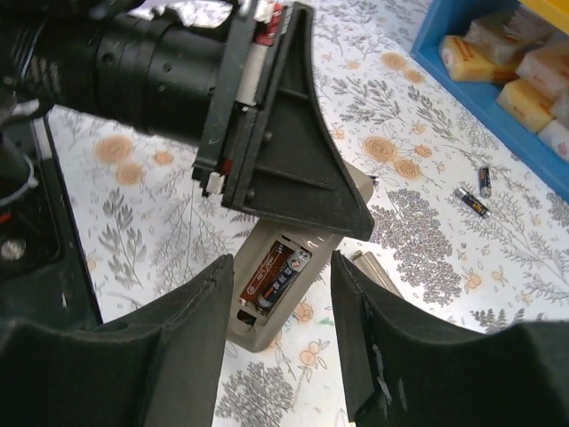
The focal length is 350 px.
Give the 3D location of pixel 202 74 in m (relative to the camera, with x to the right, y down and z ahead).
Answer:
(-0.039, -0.067, 0.163)

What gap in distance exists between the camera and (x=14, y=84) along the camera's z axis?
0.542 feet

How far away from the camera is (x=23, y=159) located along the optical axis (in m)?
0.330

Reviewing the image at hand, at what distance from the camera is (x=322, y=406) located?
27.1 cm

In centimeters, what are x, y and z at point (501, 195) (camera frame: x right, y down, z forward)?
(25.0, -2.5, 39.9)

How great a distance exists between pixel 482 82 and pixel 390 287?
349 mm

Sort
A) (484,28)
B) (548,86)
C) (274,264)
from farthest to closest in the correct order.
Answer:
(484,28) → (548,86) → (274,264)

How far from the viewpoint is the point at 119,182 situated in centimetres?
35.8

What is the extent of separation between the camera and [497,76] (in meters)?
0.475

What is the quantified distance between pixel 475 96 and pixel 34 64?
1.621 ft

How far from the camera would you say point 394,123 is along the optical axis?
442 millimetres

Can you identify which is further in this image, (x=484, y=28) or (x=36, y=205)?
(x=484, y=28)

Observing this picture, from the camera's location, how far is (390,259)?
343mm

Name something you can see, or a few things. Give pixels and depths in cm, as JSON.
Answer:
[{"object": "remote", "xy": [260, 331], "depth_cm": 21.1}]

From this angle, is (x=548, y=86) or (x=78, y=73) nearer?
(x=78, y=73)

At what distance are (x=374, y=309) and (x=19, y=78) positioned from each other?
0.187 meters

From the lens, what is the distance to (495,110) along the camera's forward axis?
458 mm

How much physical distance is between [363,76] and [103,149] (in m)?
0.347
